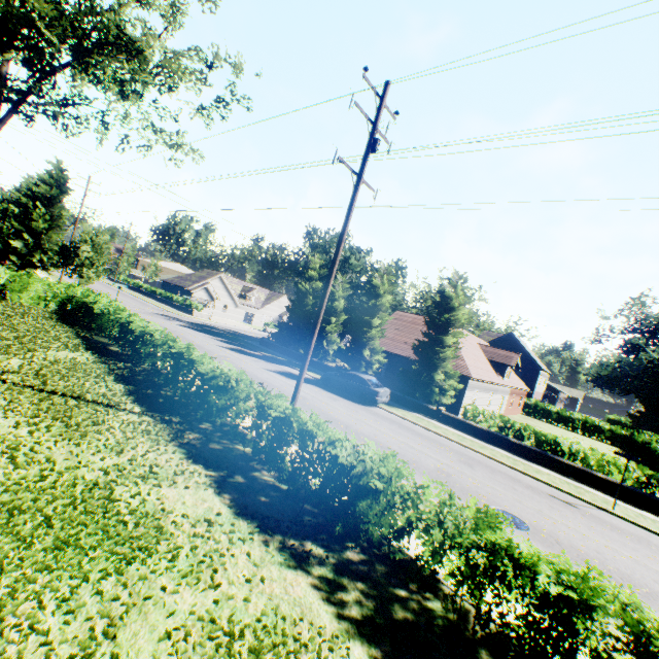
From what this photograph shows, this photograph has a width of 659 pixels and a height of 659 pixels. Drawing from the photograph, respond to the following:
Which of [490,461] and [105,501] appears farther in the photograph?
[490,461]

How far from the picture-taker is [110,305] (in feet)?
59.7

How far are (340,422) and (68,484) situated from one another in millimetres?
10698

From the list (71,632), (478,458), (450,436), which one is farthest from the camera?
(450,436)

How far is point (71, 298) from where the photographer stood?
21922mm

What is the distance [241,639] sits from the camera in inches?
164

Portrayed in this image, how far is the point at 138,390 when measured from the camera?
1149 cm

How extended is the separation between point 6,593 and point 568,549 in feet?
40.3

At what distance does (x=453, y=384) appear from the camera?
23891 mm

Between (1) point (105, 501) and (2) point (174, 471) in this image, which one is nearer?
(1) point (105, 501)

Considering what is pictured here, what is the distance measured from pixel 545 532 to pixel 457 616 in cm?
620

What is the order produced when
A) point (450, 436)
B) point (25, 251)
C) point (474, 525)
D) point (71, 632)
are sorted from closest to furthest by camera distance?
point (71, 632)
point (474, 525)
point (450, 436)
point (25, 251)

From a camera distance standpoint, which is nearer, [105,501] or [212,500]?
[105,501]

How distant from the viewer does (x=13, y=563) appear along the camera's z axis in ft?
14.1

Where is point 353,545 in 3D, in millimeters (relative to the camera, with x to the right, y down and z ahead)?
(492, 4386, 6699)

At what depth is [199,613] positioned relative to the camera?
4363mm

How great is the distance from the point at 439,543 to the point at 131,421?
818 centimetres

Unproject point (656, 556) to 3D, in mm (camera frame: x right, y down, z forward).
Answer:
(10511, 7300, 10594)

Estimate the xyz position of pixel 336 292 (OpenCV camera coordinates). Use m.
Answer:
(0.63, -3.44, 31.05)

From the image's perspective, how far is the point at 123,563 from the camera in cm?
475

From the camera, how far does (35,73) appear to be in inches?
551

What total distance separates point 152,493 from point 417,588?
521cm

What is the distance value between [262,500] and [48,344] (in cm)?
1269
